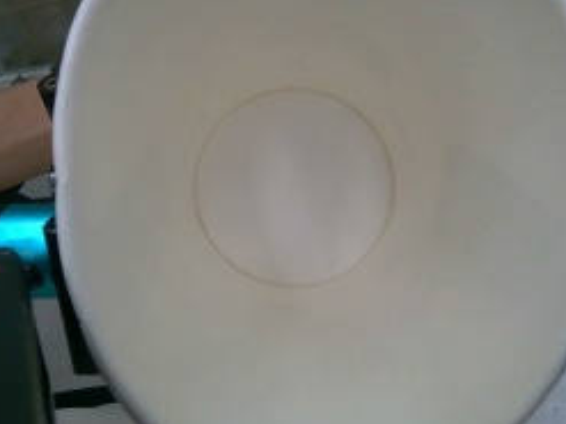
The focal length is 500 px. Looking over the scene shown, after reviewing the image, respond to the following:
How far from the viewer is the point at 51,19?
2195 millimetres

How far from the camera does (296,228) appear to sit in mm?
105

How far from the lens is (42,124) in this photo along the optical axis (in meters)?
0.342

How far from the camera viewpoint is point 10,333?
0.057 meters

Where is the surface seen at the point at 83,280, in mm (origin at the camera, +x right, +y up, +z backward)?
(-27, -9, -66)

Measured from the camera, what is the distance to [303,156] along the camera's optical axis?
0.104 meters

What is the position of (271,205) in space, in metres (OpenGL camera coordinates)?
(-0.002, 0.001, -0.105)

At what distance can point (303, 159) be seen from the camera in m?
0.104

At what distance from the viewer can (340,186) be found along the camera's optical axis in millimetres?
104

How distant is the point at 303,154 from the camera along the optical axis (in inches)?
4.10

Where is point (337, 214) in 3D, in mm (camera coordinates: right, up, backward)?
(11, 0, -105)

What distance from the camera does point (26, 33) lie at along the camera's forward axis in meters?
2.224

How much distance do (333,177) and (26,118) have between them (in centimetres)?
30.8
